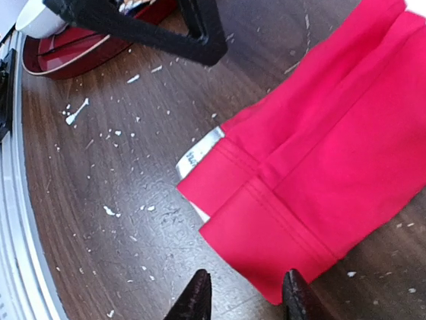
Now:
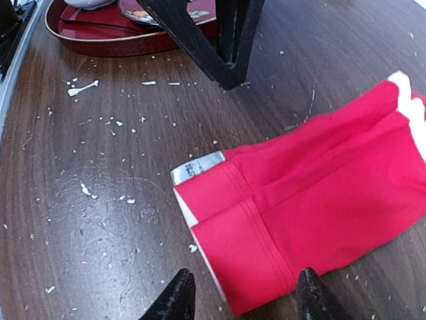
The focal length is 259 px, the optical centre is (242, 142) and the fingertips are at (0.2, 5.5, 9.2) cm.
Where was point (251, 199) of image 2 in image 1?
[257, 178]
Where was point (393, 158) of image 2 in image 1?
[419, 70]
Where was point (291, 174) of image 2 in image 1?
[299, 129]
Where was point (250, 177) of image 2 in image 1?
[253, 149]
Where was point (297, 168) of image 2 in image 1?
[305, 118]
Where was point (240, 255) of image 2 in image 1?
[260, 245]
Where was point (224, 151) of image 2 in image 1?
[222, 124]
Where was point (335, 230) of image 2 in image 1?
[369, 181]
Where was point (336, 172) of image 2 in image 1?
[353, 109]
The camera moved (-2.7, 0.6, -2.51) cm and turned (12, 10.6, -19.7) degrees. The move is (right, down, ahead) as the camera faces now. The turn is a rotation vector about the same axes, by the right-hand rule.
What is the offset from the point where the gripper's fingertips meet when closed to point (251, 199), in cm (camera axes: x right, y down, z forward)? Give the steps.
Match in image 1: (257, 178)
Lens distortion: small
Without the rotation = (257, 178) rotated by (-12, -10.6, 19.7) degrees = (186, 230)
Disparity in x = 186 - 251 = -65 px
Pixels from centre = 186 - 242 = -56 px
Depth = (focal length * move right - pixels from centre * move ahead) / disparity = (259 * (-2.7) - (-56) * (-2.51)) / (-65) = (-699.3 - 140.56) / (-65) = -839.86 / (-65) = 12.9 cm
Right of the camera = (x - centre x) * depth / focal length = (251 - 242) * 12.9 / 259 = 0.4 cm
Down from the camera = (y - centre y) * depth / focal length = (199 - 142) * 12.9 / 259 = 2.8 cm
From the fingertips = (right, down, depth) - fingertips = (0.4, 2.8, 12.9) - (0.2, 5.5, 9.2) = (0.2, -2.7, 3.7) cm
Would the fingertips close on that exact spot? no
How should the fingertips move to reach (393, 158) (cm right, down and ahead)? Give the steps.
Match in image 1: (419, 70)
Lens distortion: too large to triangulate
Depth by eye: about 15.7 cm
Right of the camera: about 10.4 cm
Down from the camera: about 1.1 cm
From the fingertips = (right, down, depth) - fingertips = (10.4, 1.1, 15.7) - (0.2, 5.5, 9.2) = (10.2, -4.4, 6.5) cm
Would the fingertips close on that exact spot? no
